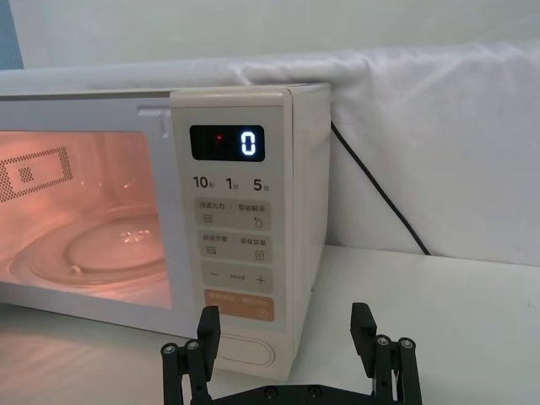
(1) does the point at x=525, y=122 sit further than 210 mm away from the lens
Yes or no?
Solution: Yes
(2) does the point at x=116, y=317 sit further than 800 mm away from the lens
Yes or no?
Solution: No
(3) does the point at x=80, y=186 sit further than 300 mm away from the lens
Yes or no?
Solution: Yes
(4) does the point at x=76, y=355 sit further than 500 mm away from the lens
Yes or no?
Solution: No
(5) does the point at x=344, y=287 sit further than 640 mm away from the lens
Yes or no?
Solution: No
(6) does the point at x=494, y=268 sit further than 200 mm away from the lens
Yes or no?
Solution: Yes
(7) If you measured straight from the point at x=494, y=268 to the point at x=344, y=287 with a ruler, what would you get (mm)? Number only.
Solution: 224
